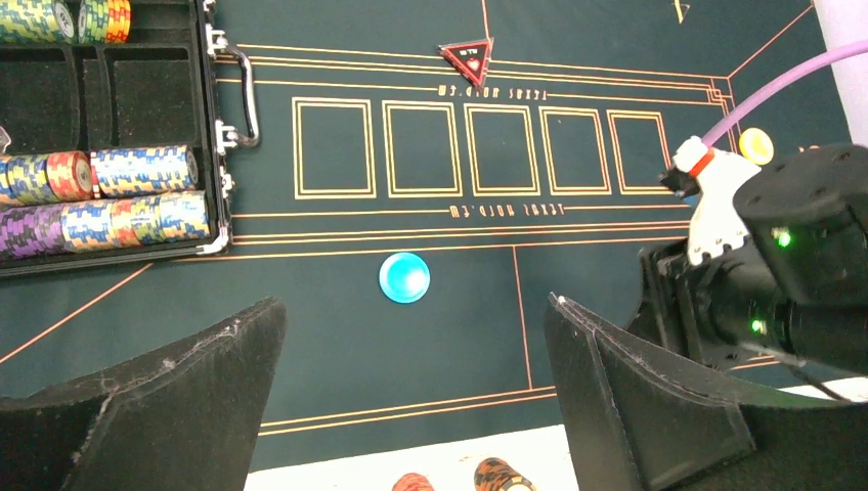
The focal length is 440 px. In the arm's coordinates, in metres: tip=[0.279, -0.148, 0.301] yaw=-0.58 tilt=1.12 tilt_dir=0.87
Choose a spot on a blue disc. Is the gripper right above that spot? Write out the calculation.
Blue disc: at (405, 275)
Spot straight below the gripper: (356, 339)
Error right in the image ≈ 0.045 m
Error up in the image ≈ 0.062 m
Image right, in the arm's axes = (cos(yaw), sin(yaw)) = (cos(-0.58), sin(-0.58)) = (0.836, -0.548)
Image up, in the arm's axes = (-sin(yaw), cos(yaw)) = (0.548, 0.836)
Move = error right × image right + error up × image up = 0.045 × (0.836, -0.548) + 0.062 × (0.548, 0.836) = (0.072, 0.027) m
Goal = tip + move = (0.279, -0.148) + (0.072, 0.027) = (0.351, -0.121) m
Length of the move = √(0.072² + 0.027²) = 0.077 m
Lined up (within 0.02 m)? 0.077 ≥ 0.02, so no
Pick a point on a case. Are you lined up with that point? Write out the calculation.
Case: at (100, 96)
Spot straight below the gripper: (356, 339)
Error right in the image ≈ -0.240 m
Error up in the image ≈ 0.215 m
Image right, in the arm's axes = (cos(yaw), sin(yaw)) = (cos(-0.58), sin(-0.58)) = (0.836, -0.548)
Image up, in the arm's axes = (-sin(yaw), cos(yaw)) = (0.548, 0.836)
Move = error right × image right + error up × image up = -0.240 × (0.836, -0.548) + 0.215 × (0.548, 0.836) = (-0.083, 0.311) m
Goal = tip + move = (0.279, -0.148) + (-0.083, 0.311) = (0.196, 0.163) m
Length of the move = √((-0.083)² + 0.311²) = 0.322 m
Lined up (within 0.02 m)? 0.322 ≥ 0.02, so no
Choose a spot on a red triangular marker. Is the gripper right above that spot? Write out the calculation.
Red triangular marker: at (468, 55)
Spot straight below the gripper: (356, 339)
Error right in the image ≈ 0.112 m
Error up in the image ≈ 0.316 m
Image right, in the arm's axes = (cos(yaw), sin(yaw)) = (cos(-0.58), sin(-0.58)) = (0.836, -0.548)
Image up, in the arm's axes = (-sin(yaw), cos(yaw)) = (0.548, 0.836)
Move = error right × image right + error up × image up = 0.112 × (0.836, -0.548) + 0.316 × (0.548, 0.836) = (0.267, 0.203) m
Goal = tip + move = (0.279, -0.148) + (0.267, 0.203) = (0.546, 0.055) m
Length of the move = √(0.267² + 0.203²) = 0.335 m
Lined up (within 0.02 m)? 0.335 ≥ 0.02, so no
